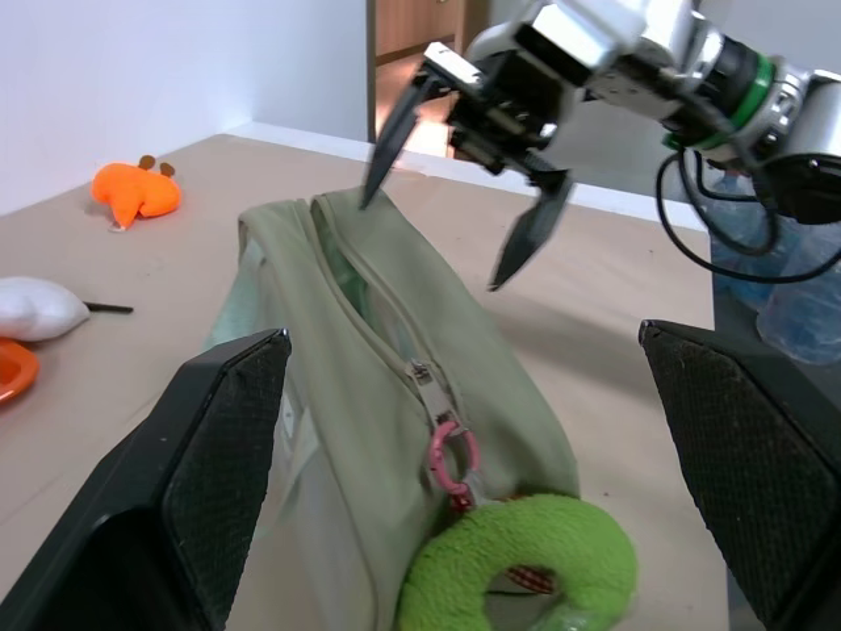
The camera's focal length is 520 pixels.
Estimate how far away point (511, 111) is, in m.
0.264
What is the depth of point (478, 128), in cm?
28.0
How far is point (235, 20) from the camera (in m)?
0.818
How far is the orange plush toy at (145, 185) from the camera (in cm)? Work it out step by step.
True size ≈ 8.2 cm
Opposite edges: (102, 202), (171, 176)
Apparent size = sqrt((171 - 102)^2 + (202 - 176)^2) = 74 px
Depth = focal length * true size / apparent size = 520 * 8.2 / 74 = 57.6 cm
